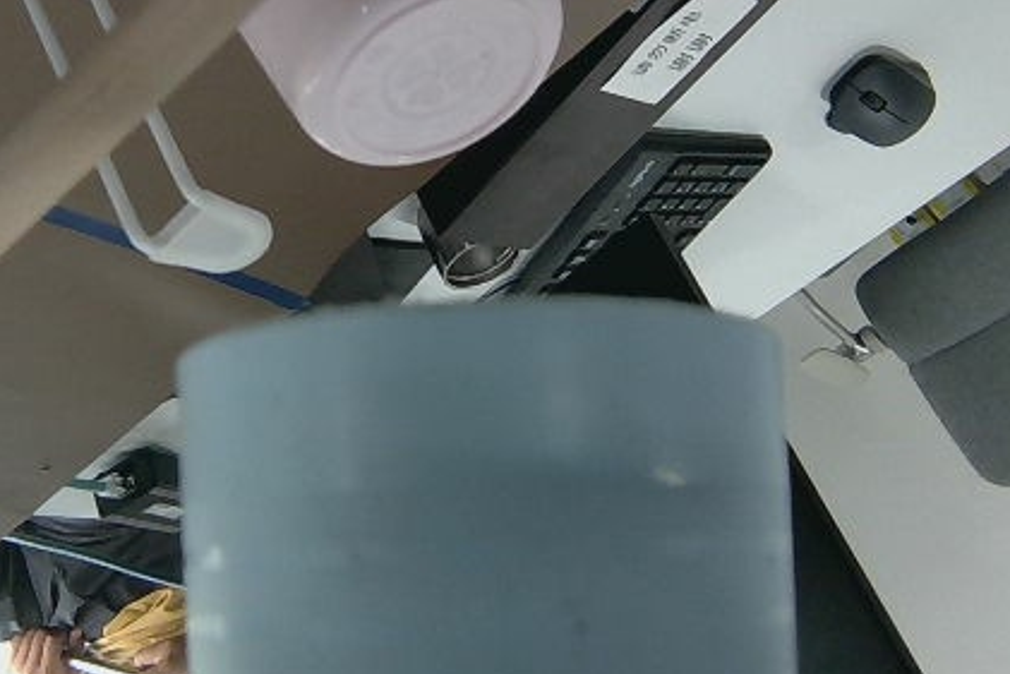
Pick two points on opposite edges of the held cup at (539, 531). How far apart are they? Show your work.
True span ≈ 6.6 cm
Edges: (183, 531), (790, 531)
Span in pixels = 790 - 183 = 607 px
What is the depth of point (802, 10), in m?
0.725
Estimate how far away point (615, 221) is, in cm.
81.8
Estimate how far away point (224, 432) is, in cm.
11.6
